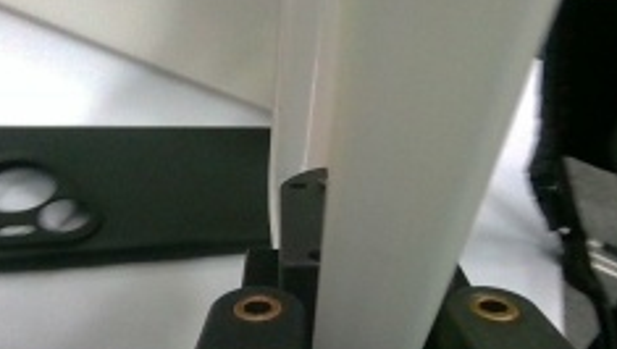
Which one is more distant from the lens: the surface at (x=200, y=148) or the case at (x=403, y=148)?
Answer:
surface at (x=200, y=148)
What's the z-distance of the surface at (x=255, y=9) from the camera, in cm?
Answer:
28.4
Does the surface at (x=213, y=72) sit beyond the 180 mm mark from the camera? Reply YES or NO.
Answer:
YES.
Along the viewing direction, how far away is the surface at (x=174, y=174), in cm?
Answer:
25.7
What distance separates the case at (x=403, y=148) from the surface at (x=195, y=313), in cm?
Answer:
18.5
